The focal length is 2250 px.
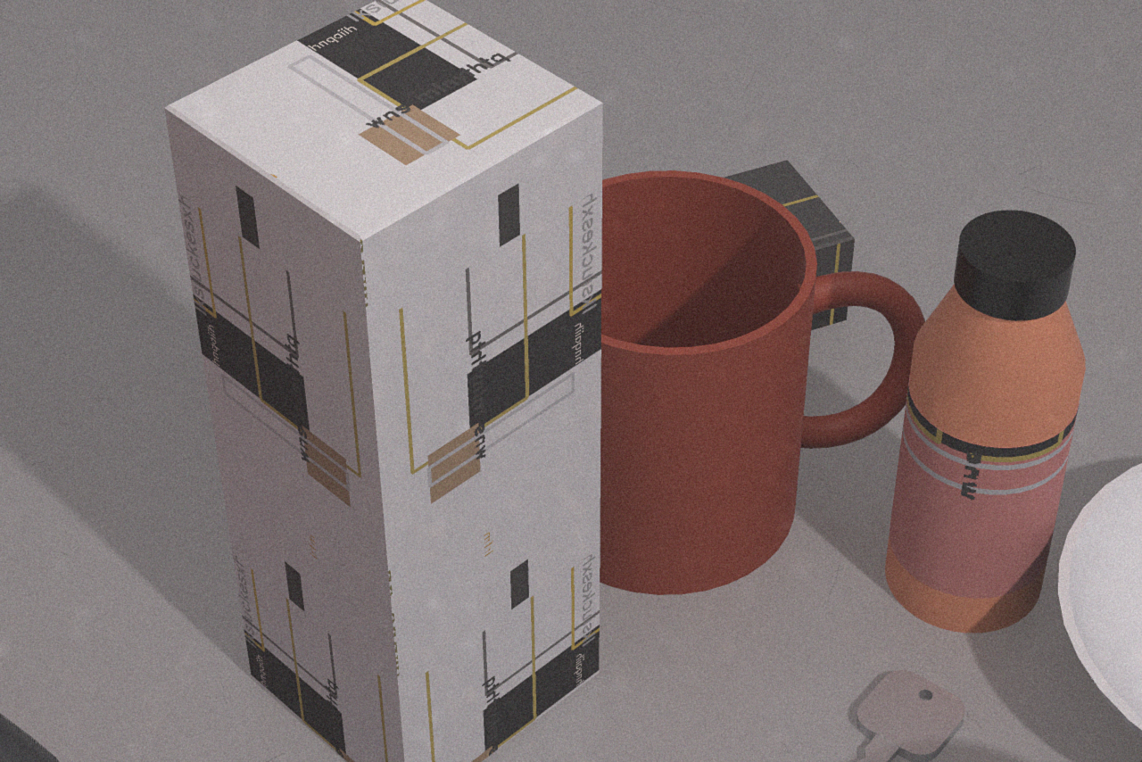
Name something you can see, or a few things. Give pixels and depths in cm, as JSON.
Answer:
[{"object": "key", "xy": [908, 718], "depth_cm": 62.1}, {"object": "bottle", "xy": [988, 429], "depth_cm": 59.6}]

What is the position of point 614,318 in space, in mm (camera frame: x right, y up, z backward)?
(13, 19, -688)

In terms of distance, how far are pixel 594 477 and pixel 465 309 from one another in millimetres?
92

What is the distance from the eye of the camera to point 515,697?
0.61 metres

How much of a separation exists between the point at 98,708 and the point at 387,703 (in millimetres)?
102

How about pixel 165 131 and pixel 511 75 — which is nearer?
pixel 511 75

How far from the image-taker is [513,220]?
1.653 feet

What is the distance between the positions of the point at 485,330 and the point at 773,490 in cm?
16.2

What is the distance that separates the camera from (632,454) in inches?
24.57

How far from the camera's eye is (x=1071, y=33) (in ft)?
2.89

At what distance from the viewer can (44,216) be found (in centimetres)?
79.6

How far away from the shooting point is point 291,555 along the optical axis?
0.57 meters

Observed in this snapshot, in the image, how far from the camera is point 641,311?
2.262 feet

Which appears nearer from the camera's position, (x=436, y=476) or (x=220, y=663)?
(x=436, y=476)

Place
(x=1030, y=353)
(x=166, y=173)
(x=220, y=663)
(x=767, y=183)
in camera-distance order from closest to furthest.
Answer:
1. (x=1030, y=353)
2. (x=220, y=663)
3. (x=767, y=183)
4. (x=166, y=173)

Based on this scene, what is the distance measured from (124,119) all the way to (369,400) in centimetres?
37.5

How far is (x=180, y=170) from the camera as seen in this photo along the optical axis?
20.26 inches

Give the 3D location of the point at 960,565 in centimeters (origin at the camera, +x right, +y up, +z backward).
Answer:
(10.9, -5.2, -63.1)
